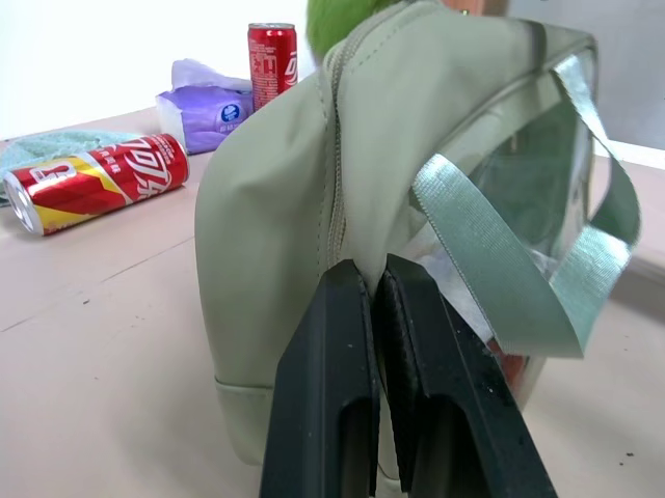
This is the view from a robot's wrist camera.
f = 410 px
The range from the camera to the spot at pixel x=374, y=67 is 10.4 cm.
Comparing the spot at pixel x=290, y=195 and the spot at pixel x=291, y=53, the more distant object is the spot at pixel x=291, y=53.
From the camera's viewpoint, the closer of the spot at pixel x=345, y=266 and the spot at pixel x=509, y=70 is the spot at pixel x=345, y=266.
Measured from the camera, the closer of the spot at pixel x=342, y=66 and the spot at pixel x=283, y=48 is the spot at pixel x=342, y=66.
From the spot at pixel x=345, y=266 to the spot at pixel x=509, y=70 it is 8.3 cm.
